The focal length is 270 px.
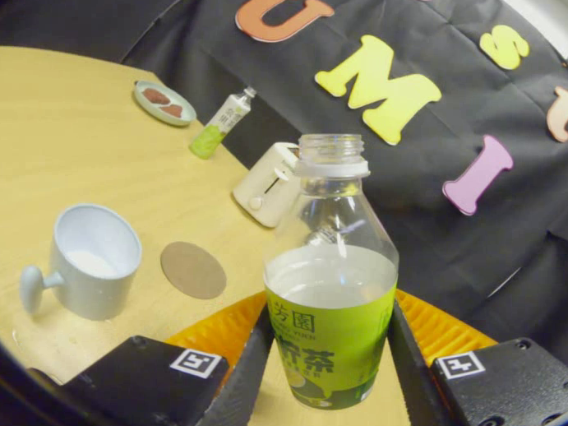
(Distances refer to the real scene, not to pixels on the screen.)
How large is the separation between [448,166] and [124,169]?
0.835 metres

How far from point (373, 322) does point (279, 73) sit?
0.807 m

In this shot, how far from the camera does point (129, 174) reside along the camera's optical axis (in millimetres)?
381

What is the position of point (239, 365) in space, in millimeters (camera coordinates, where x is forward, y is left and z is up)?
(80, 19, -64)

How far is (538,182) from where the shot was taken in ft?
2.015

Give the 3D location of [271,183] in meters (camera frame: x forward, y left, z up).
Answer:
(0.499, 0.024, 0.062)

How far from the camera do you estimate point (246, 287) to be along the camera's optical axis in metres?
0.386

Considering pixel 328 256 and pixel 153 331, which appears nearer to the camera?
pixel 328 256

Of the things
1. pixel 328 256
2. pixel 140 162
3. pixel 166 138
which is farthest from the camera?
pixel 166 138

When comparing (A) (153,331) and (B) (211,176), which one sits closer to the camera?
(A) (153,331)

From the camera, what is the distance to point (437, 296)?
787 millimetres

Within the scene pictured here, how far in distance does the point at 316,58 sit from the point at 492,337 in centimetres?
118.7

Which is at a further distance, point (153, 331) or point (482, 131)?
point (482, 131)

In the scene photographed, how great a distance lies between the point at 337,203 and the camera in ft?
0.350

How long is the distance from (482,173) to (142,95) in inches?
40.72

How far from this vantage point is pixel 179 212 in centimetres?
41.8

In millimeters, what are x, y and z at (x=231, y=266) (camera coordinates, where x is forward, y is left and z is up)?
(403, 84, -97)

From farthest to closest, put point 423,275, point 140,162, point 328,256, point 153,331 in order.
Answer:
point 423,275
point 140,162
point 153,331
point 328,256

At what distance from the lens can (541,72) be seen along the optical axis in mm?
502

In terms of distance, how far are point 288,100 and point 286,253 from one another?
72.8 cm

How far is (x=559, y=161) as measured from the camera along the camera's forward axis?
1.847 ft

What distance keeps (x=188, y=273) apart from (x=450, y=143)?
79.8 centimetres

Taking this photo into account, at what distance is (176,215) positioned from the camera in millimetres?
404
